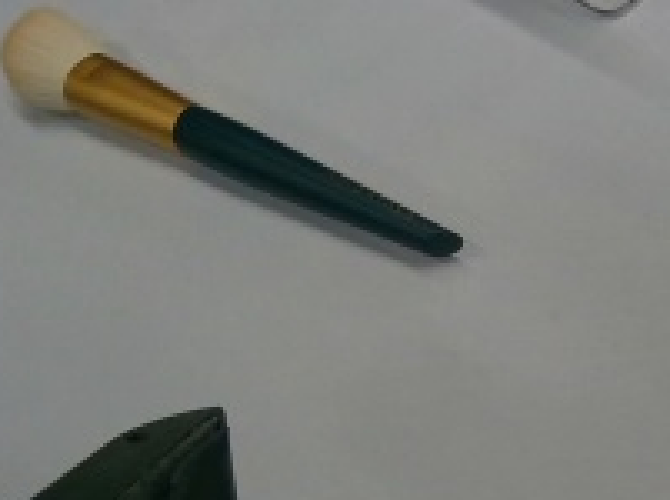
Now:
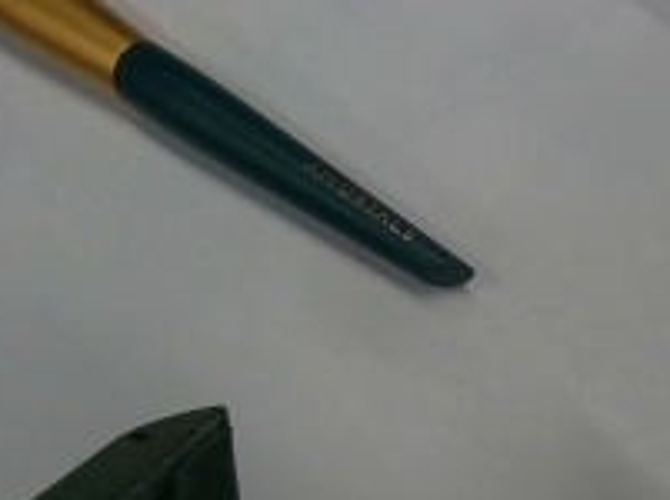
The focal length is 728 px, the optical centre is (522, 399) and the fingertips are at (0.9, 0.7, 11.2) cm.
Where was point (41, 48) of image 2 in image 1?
[115, 120]
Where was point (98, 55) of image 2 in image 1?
[159, 118]
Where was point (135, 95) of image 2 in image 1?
[189, 142]
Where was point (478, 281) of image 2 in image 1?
[467, 252]
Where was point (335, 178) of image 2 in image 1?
[348, 183]
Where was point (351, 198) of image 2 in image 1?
[362, 195]
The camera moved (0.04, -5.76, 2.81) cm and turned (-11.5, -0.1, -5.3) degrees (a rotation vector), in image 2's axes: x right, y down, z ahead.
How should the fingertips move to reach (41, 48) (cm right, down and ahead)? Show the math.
Same point in image 1: (115, 120)
Lens distortion: small
With the camera's turn undone = (115, 120) rotated by (11.5, 0.1, 5.3) degrees = (109, -106)
Shift in y = -106 - 48 = -154 px
Pixels from centre = -106 - 399 = -505 px
Depth = (focal length * move down - pixels from centre * move ahead) / shift = (728 * (-5.76) - (-505) * 2.81) / (-154) = (-4193.28 - (-1419.05)) / (-154) = -2774.23 / (-154) = 18.0 cm
Right of the camera ~ -12.0 cm
Down from the camera ~ -8.8 cm
From the fingertips = (right, down, depth) - fingertips = (-12.0, -8.8, 18.0) - (0.9, 0.7, 11.2) = (-12.9, -9.5, 6.8) cm
Between the fingers? no
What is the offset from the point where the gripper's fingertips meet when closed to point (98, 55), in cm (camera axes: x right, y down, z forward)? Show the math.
Same point in image 1: (159, 118)
Lens distortion: small
With the camera's turn undone = (159, 118) rotated by (11.5, 0.1, 5.3) degrees = (158, -104)
Shift in y = -104 - 55 = -159 px
Pixels from centre = -104 - 399 = -503 px
Depth = (focal length * move down - pixels from centre * move ahead) / shift = (728 * (-5.76) - (-503) * 2.81) / (-159) = (-4193.28 - (-1413.43)) / (-159) = -2779.85 / (-159) = 17.5 cm
Right of the camera ~ -10.3 cm
Down from the camera ~ -8.4 cm
From the fingertips = (right, down, depth) - fingertips = (-10.3, -8.4, 17.5) - (0.9, 0.7, 11.2) = (-11.2, -9.1, 6.3) cm
Between the fingers? no
